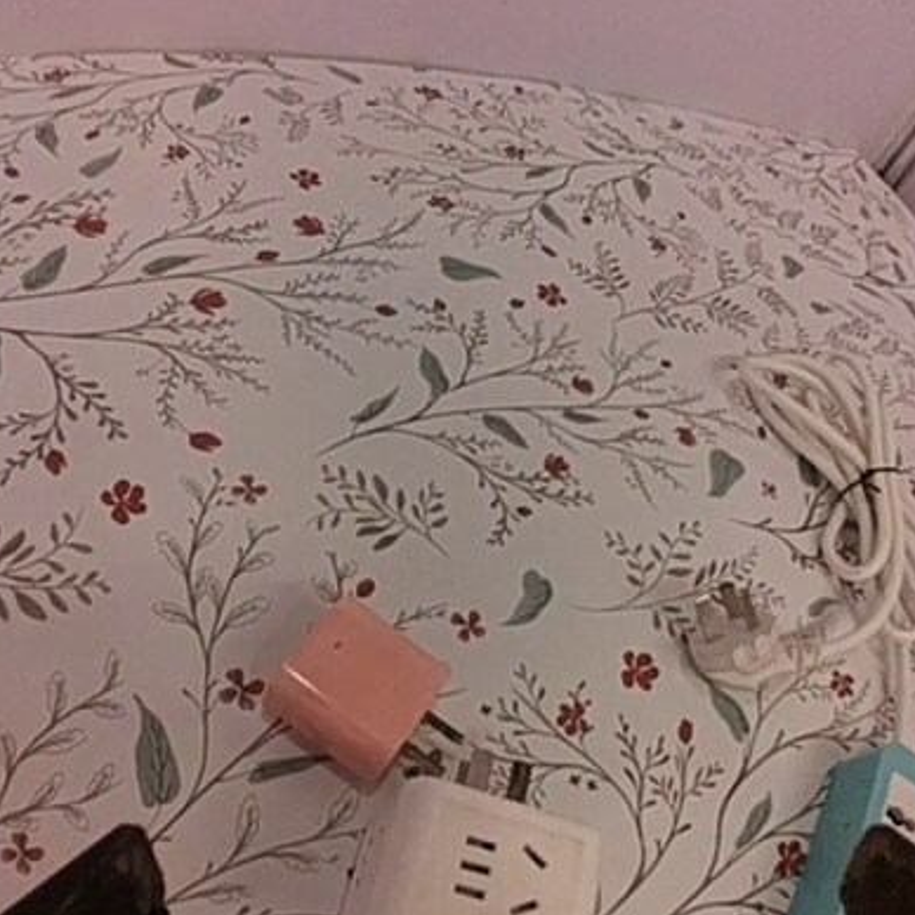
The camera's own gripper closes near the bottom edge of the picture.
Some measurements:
Which of the white cube socket and the small pink plug near (x=357, y=689) is closer to the fingertips? -> white cube socket
